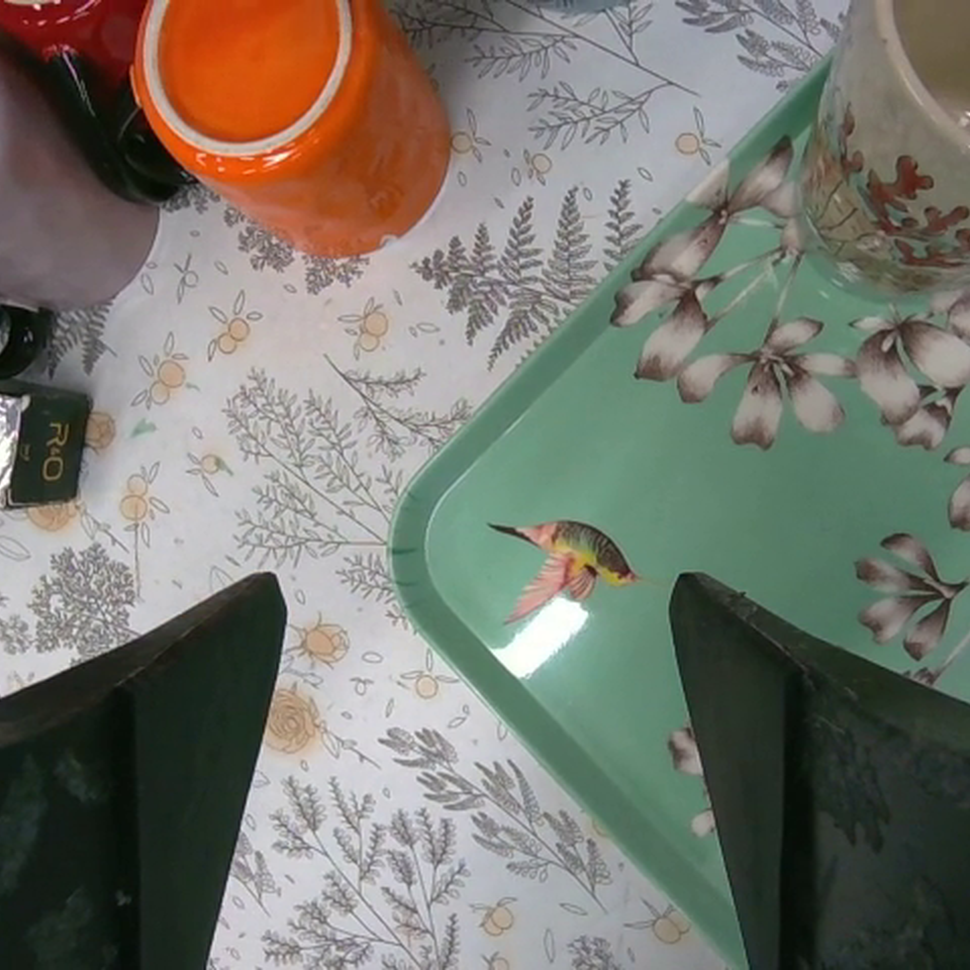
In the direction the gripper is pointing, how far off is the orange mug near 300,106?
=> Around 6.5 inches
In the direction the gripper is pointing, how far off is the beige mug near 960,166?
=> Around 2.9 inches
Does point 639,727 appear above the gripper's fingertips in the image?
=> No
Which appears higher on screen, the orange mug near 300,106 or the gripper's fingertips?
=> The orange mug near 300,106
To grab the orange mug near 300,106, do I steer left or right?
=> Left
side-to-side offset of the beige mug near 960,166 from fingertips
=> 3.9 inches to the right
